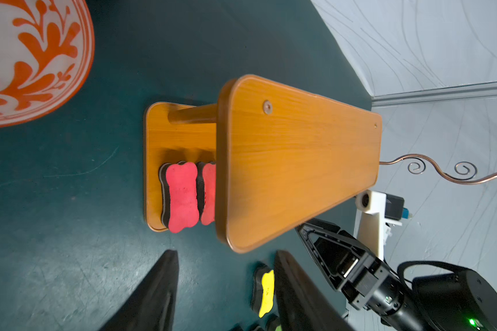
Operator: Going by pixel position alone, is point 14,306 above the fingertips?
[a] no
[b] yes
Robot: a
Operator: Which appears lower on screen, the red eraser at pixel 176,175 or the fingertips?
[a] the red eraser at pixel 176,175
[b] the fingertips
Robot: b
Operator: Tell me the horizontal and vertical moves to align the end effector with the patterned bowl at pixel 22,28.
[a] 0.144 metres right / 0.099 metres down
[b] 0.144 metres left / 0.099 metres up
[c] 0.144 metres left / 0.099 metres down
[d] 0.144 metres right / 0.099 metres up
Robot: b
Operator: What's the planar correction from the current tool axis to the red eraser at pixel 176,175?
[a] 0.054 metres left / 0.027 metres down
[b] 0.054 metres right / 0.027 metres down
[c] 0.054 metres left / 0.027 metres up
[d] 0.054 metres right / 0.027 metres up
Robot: a
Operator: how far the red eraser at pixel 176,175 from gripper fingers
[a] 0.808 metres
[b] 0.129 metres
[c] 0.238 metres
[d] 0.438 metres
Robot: b
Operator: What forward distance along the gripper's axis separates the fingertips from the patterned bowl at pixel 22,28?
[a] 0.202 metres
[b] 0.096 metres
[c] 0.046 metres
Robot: b
